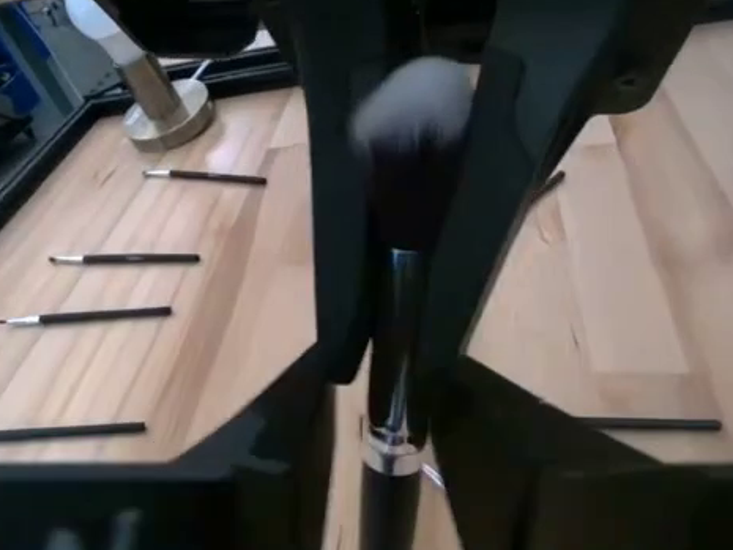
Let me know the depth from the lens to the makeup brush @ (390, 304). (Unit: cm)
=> It's about 8.2 centimetres away.
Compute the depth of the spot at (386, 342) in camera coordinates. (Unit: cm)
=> It's roughly 8.3 centimetres from the lens.
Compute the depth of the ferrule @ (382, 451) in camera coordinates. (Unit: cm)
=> Roughly 8.9 centimetres from the viewpoint.
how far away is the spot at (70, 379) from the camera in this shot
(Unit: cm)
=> The spot at (70, 379) sits about 30.9 centimetres away.
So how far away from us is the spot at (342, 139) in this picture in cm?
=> Looks like 8.2 centimetres.
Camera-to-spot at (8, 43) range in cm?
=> 225.7 centimetres or so.
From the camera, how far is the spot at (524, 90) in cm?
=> Looks like 7.5 centimetres.
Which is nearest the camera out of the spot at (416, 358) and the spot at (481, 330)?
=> Going with the spot at (416, 358).
